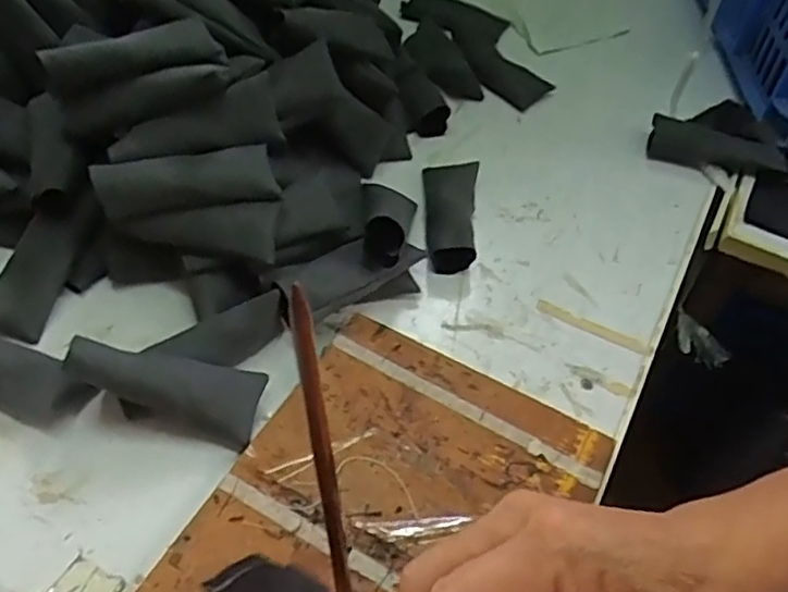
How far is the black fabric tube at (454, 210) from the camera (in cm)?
49.1
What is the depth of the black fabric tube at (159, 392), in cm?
37.3
